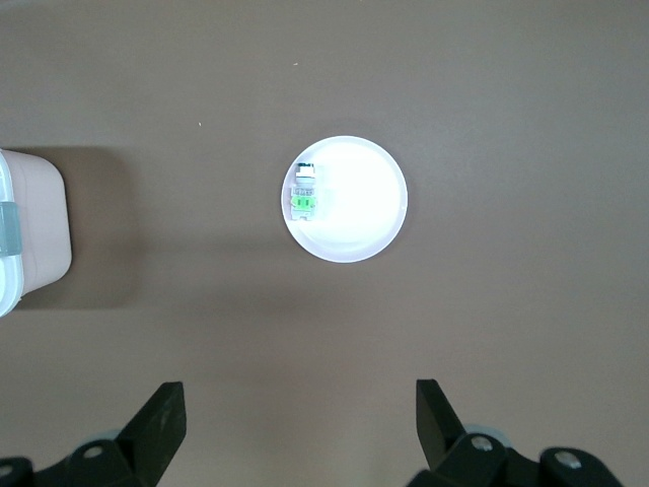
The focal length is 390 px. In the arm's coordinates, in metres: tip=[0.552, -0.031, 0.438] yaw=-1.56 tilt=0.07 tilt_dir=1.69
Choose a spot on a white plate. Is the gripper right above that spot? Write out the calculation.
White plate: pixel (360, 208)
Where the gripper would land: (337, 248)
Gap right in the image ≈ 0.035 m
Gap up in the image ≈ 0.061 m
Image right, in the arm's axes = (cos(yaw), sin(yaw)) = (cos(-1.56), sin(-1.56)) = (0.011, -1.000)
Image up, in the arm's axes = (-sin(yaw), cos(yaw)) = (1.000, 0.011)
Move = gap right * image right + gap up * image up = 0.035 * (0.011, -1.000) + 0.061 * (1.000, 0.011) = (0.061, -0.034) m
Target = tip + move = (0.552, -0.031) + (0.061, -0.034) = (0.613, -0.065) m
Length of the move = sqrt(0.061^2 + (-0.034)^2) = 0.070 m
Lined up (within 0.02 m)? 0.070 >= 0.02, so no
